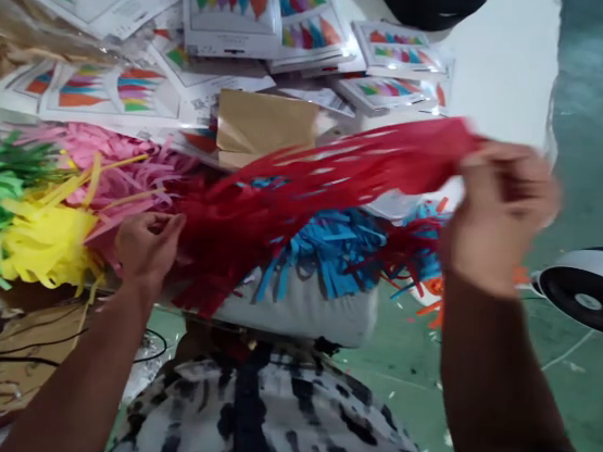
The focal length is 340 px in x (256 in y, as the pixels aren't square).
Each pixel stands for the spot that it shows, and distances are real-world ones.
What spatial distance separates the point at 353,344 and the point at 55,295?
51.0 centimetres

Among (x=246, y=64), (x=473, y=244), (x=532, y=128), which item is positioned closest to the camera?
(x=473, y=244)

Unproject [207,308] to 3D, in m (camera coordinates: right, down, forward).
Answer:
(-0.147, 0.168, 0.528)

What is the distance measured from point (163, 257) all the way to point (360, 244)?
0.34 metres

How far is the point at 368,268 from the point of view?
617 mm

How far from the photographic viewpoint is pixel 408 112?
2.060ft

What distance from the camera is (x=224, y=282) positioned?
533 mm

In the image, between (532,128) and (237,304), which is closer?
(237,304)

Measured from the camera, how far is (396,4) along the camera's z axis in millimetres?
748

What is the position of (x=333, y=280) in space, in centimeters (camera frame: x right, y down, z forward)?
(4.8, 11.9, 59.9)

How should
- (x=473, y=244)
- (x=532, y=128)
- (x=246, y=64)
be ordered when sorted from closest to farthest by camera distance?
(x=473, y=244) < (x=246, y=64) < (x=532, y=128)

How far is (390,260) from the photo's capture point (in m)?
0.62

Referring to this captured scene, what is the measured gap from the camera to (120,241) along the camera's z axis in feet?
1.28

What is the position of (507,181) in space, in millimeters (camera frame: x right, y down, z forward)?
(142, -42, 260)

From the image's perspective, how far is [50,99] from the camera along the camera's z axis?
0.45m

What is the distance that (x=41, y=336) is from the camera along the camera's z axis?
588 mm

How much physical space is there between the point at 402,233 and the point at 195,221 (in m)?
0.35

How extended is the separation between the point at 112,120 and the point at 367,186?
42.8 cm

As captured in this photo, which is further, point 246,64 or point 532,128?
point 532,128

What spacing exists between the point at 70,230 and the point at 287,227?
306 mm

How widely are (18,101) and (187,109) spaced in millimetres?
271

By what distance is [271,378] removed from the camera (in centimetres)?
47.5
